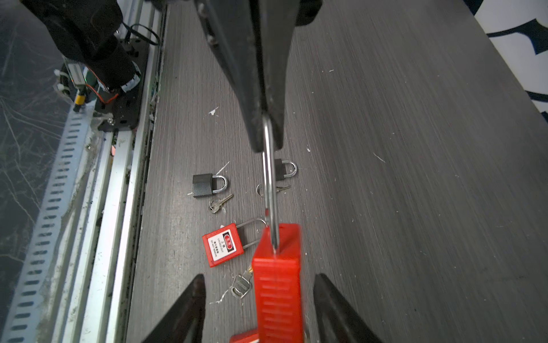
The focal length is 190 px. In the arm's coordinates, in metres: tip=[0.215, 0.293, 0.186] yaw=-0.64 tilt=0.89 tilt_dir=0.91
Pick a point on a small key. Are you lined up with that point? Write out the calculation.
Small key: pixel (215, 204)
Spot straight below the gripper: (259, 283)
Error right in the image ≈ -0.061 m
Error up in the image ≈ 0.085 m
Image right, in the arm's axes = (cos(yaw), sin(yaw)) = (cos(-0.64), sin(-0.64)) = (0.802, -0.597)
Image up, in the arm's axes = (-sin(yaw), cos(yaw)) = (0.597, 0.802)
Move = error right · image right + error up · image up = -0.061 · (0.802, -0.597) + 0.085 · (0.597, 0.802) = (0.002, 0.105) m
Goal = tip + move = (0.215, 0.293) + (0.002, 0.105) = (0.217, 0.398) m
Distance to move = √(0.002² + 0.105²) = 0.105 m
Lined up (within 0.02 m)? 0.105 ≥ 0.02, so no
